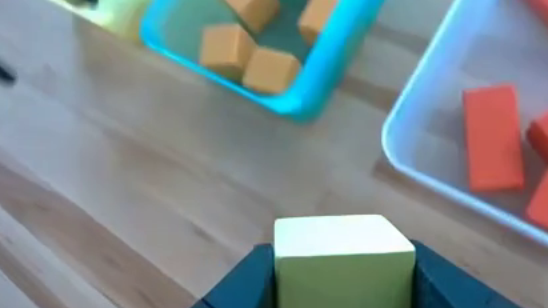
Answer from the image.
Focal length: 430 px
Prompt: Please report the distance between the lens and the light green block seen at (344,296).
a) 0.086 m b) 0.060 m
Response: a) 0.086 m

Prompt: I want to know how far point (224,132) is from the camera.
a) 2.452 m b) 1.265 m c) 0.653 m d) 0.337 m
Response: d) 0.337 m

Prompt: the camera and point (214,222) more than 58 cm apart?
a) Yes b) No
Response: b) No

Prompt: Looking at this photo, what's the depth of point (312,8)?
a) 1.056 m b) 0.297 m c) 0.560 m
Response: b) 0.297 m

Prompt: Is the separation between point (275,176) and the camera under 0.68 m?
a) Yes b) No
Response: a) Yes

